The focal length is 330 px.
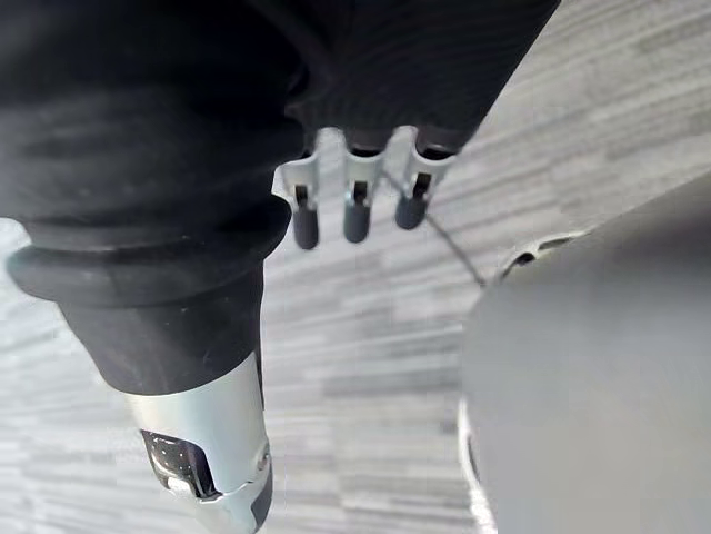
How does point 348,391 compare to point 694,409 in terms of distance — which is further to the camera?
point 348,391

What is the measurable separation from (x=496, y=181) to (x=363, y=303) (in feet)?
0.948

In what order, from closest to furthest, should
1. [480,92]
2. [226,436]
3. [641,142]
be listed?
[226,436] → [480,92] → [641,142]

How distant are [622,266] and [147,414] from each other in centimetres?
14.4

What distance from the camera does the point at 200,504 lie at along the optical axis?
0.068 meters

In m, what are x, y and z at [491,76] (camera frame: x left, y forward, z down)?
(-0.036, 0.084, -0.051)

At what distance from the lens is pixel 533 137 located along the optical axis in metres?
0.484

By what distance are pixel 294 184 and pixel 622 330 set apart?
139 millimetres

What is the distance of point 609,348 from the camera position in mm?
104

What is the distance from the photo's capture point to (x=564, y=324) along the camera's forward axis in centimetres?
12.4

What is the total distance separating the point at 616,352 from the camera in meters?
0.101

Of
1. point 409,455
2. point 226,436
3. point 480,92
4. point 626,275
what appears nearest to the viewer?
point 226,436

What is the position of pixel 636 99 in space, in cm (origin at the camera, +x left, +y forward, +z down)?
(-38.0, 43.6, -23.6)

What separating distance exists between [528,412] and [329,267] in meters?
0.525

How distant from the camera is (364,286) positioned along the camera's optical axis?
0.605 meters

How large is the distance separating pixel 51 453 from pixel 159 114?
1.482m

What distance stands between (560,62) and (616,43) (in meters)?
0.068

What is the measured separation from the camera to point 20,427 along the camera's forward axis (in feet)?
3.778

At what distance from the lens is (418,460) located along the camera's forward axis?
1.823ft

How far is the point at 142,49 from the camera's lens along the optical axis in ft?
0.116

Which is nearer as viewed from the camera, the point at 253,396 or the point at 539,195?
the point at 253,396

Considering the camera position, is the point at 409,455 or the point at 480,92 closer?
the point at 480,92

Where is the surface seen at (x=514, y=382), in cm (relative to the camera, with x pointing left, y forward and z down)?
(-7.0, 14.0, 4.3)
